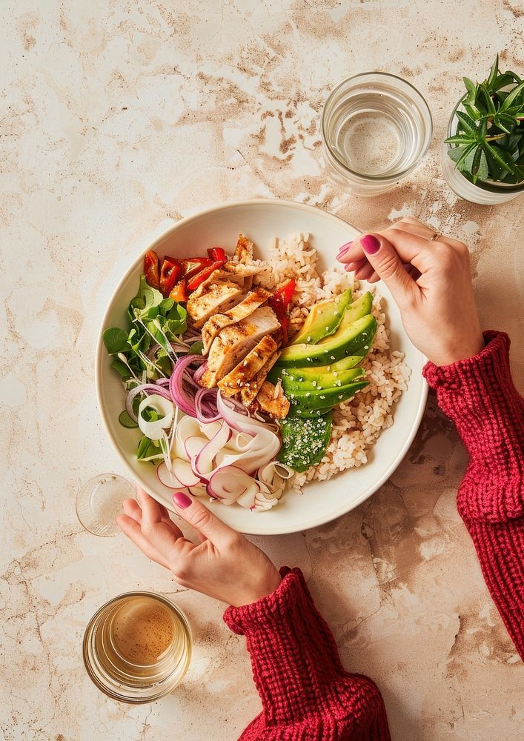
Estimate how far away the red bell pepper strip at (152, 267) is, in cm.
83.4
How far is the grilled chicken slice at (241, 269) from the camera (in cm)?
83.9
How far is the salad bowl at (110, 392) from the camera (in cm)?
84.2
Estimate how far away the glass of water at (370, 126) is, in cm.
87.1
